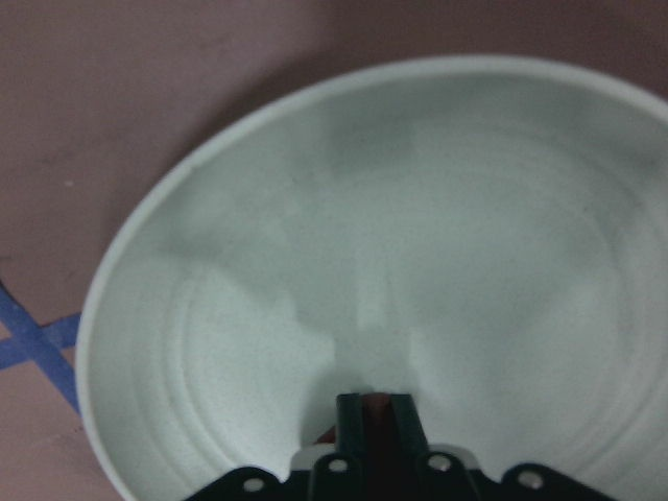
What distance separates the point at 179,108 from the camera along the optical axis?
12.3 centimetres

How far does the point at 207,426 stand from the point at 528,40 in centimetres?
15.2

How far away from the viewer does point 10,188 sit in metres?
0.13

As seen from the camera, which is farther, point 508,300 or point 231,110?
point 508,300

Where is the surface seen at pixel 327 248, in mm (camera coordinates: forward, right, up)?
(137, -3, 0)

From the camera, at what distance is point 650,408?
0.541 ft

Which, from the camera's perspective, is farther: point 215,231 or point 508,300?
point 508,300

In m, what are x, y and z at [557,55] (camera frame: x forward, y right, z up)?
(0.120, 0.055, 0.048)

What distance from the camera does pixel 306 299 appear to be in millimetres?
145

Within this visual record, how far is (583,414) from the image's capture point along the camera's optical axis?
0.17 meters

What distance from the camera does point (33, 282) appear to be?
0.14 meters

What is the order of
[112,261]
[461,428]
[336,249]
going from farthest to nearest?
[461,428]
[336,249]
[112,261]

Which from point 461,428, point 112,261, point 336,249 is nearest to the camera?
point 112,261

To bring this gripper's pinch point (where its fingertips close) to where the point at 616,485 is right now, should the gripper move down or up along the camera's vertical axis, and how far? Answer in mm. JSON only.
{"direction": "down", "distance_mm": 28}

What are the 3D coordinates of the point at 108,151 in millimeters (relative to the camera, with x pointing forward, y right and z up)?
(127, -61, 26)

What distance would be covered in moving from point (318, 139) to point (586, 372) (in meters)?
0.12

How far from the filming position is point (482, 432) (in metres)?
0.17

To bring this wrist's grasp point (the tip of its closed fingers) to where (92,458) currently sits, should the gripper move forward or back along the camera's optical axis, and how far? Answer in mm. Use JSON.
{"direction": "forward", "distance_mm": 20}

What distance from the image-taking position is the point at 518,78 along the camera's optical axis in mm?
98

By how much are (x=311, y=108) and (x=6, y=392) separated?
0.15m

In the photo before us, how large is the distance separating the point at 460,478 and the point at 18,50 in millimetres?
144

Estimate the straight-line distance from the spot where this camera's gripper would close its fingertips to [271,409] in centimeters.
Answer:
3.5

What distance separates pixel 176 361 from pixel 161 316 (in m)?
0.02

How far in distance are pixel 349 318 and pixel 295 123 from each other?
0.223ft

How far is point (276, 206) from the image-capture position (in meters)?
0.13

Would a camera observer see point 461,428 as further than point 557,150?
Yes

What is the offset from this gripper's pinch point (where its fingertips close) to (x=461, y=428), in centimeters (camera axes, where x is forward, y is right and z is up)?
(1.3, 3.2, -0.6)
